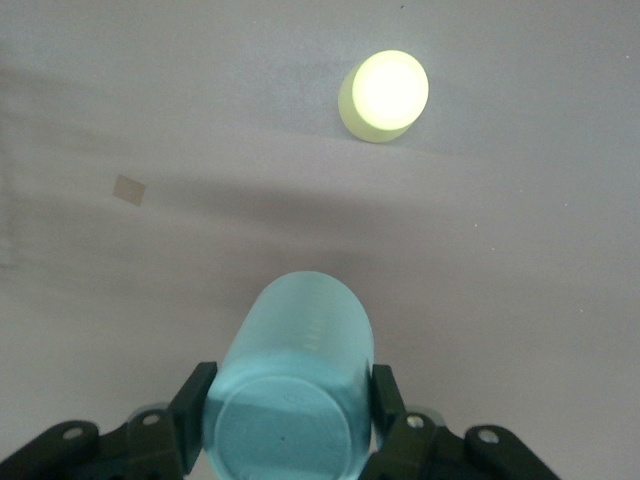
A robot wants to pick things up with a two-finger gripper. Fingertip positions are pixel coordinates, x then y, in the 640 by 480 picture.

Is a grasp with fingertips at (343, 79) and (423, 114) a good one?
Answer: Yes

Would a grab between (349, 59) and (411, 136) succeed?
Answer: Yes

